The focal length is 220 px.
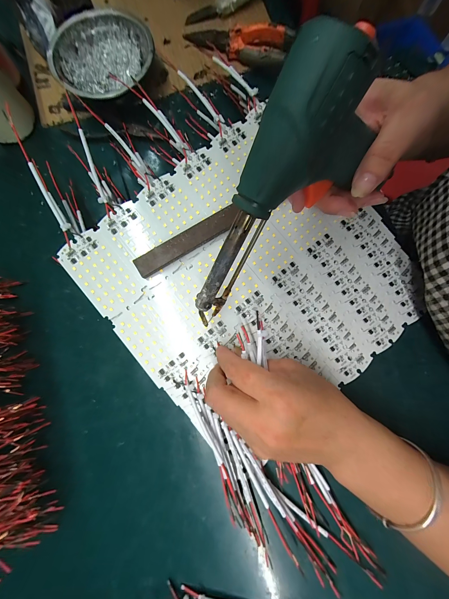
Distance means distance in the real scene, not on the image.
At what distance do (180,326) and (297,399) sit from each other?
128 mm

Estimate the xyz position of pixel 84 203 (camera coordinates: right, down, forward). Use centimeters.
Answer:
(-18.1, -12.4, 29.0)

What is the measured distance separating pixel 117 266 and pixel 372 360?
11.59 inches

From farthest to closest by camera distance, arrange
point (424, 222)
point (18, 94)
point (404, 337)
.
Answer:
point (18, 94) > point (404, 337) > point (424, 222)

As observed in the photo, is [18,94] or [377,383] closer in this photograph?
[377,383]

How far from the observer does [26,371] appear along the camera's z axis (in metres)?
0.255

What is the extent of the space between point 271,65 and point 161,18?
0.584ft

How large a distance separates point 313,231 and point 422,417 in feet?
0.748

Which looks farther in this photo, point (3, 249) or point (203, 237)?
point (3, 249)

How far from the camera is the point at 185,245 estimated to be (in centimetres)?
22.7

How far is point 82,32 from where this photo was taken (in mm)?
283

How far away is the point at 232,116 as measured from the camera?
1.001ft

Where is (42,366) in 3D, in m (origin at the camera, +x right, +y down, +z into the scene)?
(-0.208, 0.077, 0.259)

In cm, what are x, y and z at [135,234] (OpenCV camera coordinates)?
(-9.3, -6.8, 23.4)

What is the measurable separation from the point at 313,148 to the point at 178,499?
323mm

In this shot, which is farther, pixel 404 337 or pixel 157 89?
pixel 157 89

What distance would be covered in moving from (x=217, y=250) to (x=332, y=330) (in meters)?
0.154

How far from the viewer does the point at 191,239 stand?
22.8 cm

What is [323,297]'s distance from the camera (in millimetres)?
246

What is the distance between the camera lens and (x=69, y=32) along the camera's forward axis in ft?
0.901

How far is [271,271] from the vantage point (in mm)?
240

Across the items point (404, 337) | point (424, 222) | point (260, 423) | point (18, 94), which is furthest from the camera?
point (18, 94)

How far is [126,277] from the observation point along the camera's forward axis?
0.759 ft
